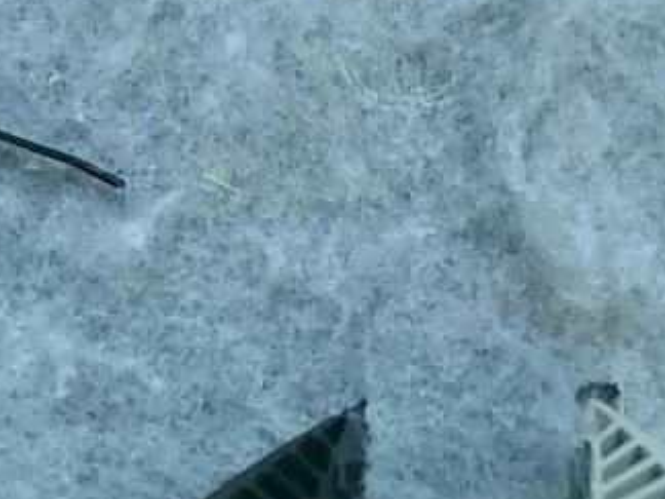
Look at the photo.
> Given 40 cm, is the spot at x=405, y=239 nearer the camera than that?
Yes
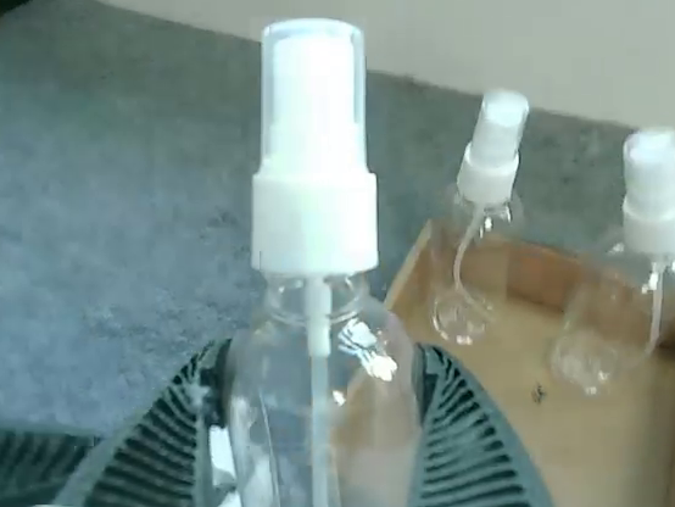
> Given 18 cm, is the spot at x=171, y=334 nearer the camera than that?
No
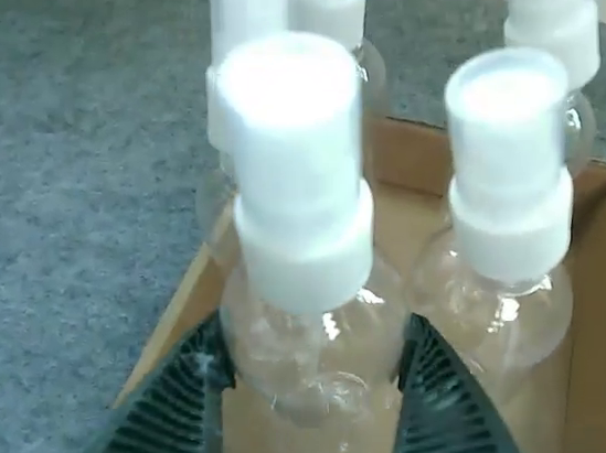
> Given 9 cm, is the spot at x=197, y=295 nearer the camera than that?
No
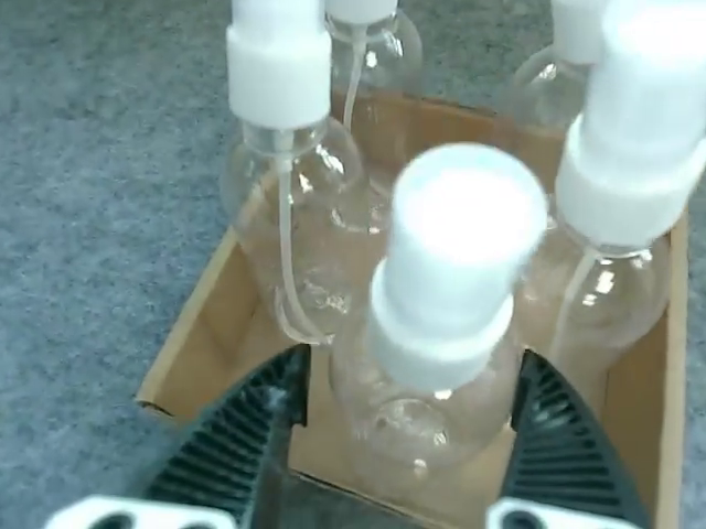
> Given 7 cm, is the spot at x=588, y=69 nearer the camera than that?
No
